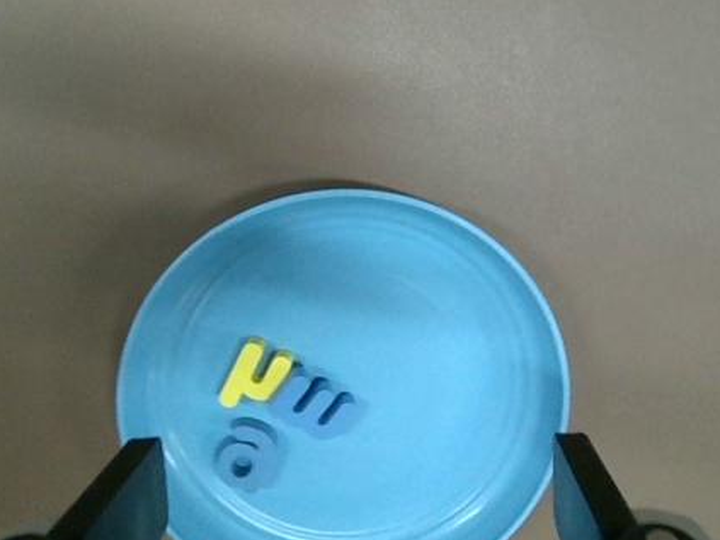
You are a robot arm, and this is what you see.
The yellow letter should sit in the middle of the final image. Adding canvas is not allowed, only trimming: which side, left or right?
right
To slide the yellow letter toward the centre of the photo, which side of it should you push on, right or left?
left
